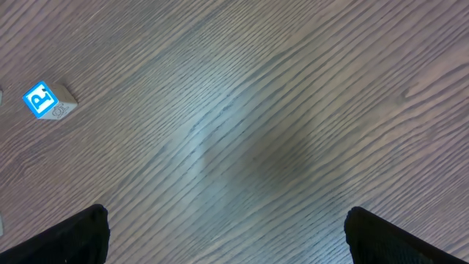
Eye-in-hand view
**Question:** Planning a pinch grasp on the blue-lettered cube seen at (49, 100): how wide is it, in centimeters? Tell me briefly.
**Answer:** Something like 4.1 cm.

